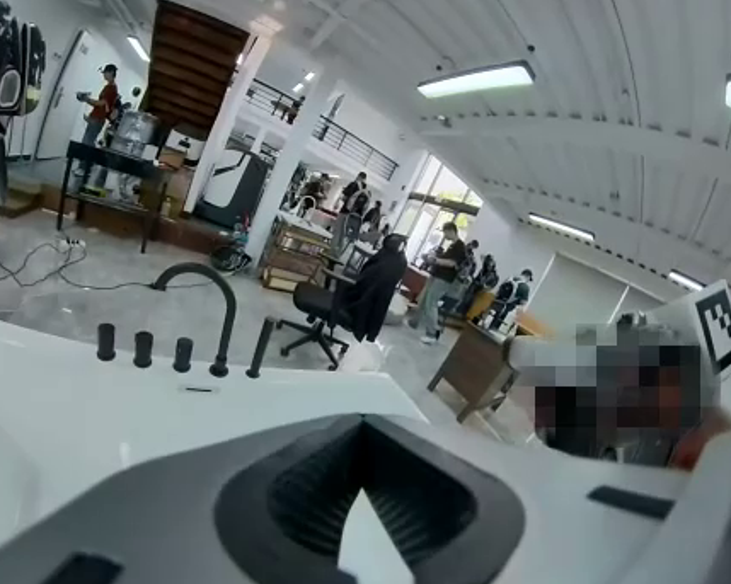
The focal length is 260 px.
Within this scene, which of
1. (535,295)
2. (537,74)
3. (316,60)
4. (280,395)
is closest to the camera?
(280,395)

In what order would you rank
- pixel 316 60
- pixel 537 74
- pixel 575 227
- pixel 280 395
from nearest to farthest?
pixel 280 395 → pixel 537 74 → pixel 316 60 → pixel 575 227

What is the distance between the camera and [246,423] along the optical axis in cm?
59.0

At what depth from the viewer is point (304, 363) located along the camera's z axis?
1714 mm

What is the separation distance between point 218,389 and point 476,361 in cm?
169.7

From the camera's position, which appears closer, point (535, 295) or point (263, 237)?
point (263, 237)

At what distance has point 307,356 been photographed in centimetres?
180.1

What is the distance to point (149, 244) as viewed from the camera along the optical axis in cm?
205.6

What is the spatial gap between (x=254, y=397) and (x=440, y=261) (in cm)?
258.5

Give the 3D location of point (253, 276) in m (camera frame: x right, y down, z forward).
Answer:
(-1.201, -0.164, 2.629)

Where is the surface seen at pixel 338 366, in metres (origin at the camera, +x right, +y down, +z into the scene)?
(-0.202, 0.559, 1.874)

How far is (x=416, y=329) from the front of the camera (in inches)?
133.85

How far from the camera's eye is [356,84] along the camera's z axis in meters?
2.435

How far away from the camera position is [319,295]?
1740 millimetres

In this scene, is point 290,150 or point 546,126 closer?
point 546,126

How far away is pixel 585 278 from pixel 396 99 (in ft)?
14.923

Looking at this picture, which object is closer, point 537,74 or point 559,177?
point 537,74

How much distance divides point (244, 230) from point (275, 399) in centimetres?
275.0

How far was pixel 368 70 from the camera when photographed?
2.327m

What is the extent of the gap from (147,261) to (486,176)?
15.374 ft

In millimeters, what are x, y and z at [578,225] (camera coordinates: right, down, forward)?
(3308, -1031, 3290)

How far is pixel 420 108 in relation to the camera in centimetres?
274.9

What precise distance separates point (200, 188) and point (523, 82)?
3.057 meters
